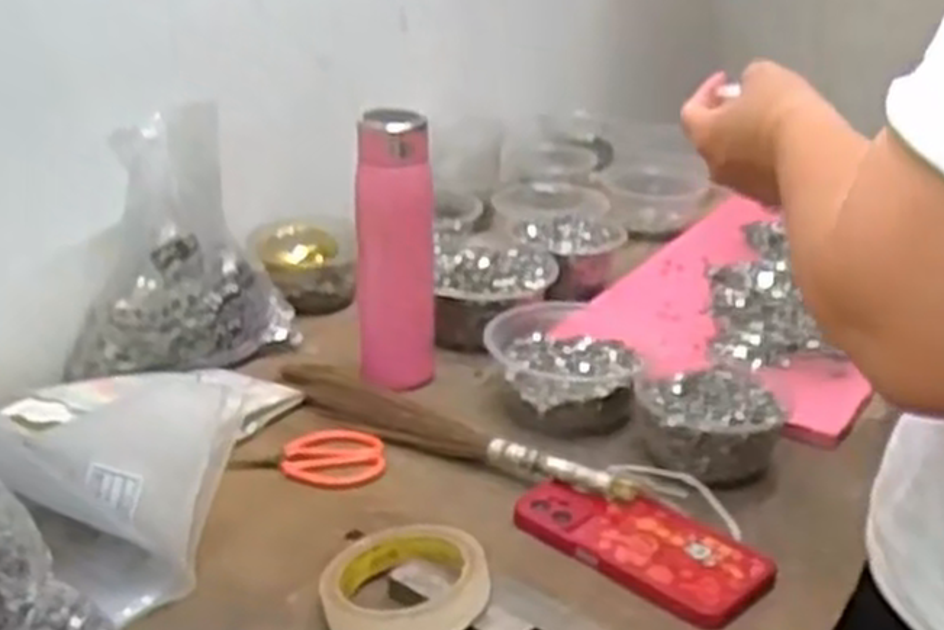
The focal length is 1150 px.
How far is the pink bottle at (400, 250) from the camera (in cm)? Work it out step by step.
Edge pixels: (395, 109), (395, 389)
True size ≈ 21.9 cm
Size in pixels = 389 − 109 = 280 px
Depth = focal length × true size / size in pixels = 1150 × 21.9 / 280 = 89.9 cm
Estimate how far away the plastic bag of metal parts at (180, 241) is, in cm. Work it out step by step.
Edge pixels: (183, 103), (183, 370)
True size ≈ 21.5 cm
Size in pixels = 370 − 103 = 267 px
Depth = focal length × true size / size in pixels = 1150 × 21.5 / 267 = 92.6 cm
